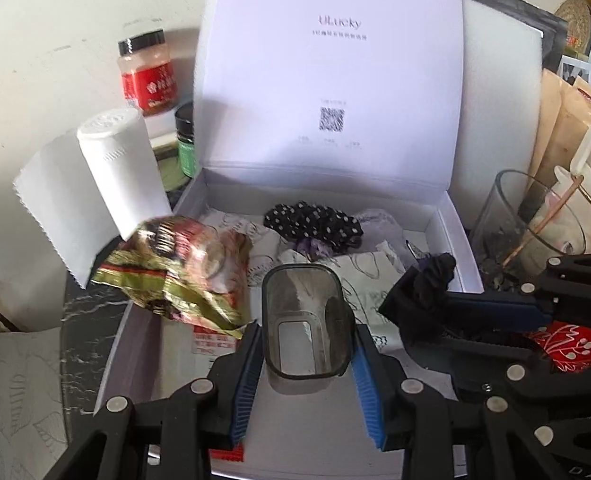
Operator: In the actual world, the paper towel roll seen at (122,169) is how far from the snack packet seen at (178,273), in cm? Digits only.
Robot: 11
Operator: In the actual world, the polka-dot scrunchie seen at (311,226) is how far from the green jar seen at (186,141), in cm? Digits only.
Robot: 20
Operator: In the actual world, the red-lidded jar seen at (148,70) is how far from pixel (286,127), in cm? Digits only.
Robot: 23
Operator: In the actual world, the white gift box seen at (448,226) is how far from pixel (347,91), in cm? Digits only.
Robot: 16
